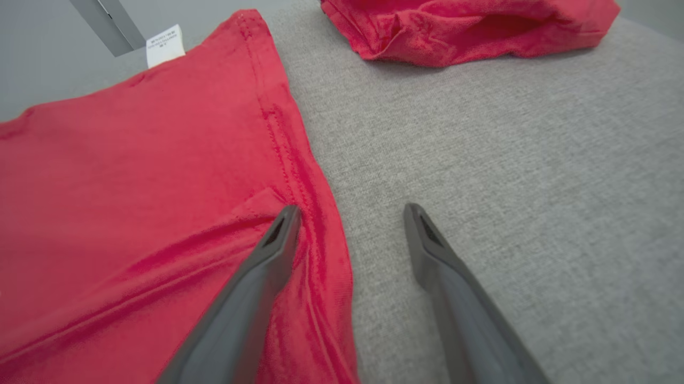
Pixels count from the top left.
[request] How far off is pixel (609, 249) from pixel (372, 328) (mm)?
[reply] 84 mm
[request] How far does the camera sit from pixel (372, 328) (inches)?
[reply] 3.2 in
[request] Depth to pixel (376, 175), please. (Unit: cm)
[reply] 11.2 cm
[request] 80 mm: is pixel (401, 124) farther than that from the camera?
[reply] yes
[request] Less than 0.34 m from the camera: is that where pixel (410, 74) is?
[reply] yes
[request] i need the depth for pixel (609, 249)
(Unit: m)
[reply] 0.084 m
